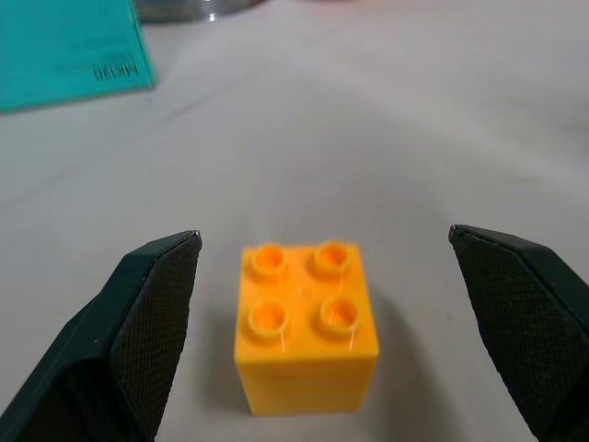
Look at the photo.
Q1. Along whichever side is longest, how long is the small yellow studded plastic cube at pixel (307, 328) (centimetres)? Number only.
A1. 4.6

